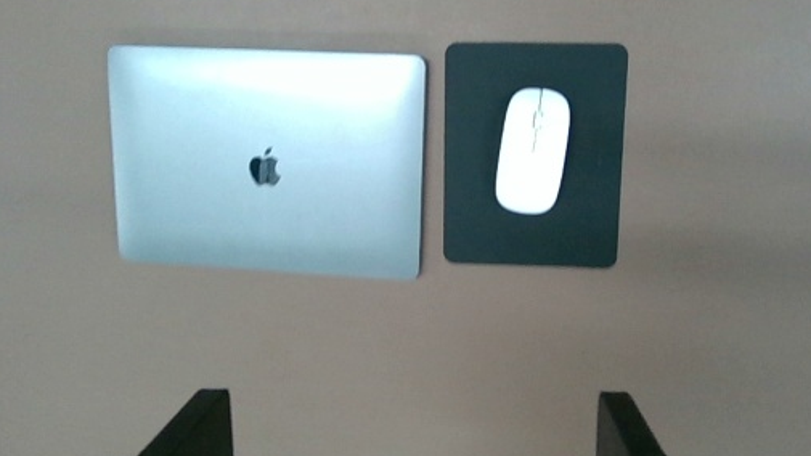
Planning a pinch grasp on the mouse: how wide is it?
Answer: 6.1 cm
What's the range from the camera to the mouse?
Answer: 55.8 cm
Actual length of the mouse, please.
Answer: 11.5 cm
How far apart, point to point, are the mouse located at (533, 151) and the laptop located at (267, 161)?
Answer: 25.1 cm
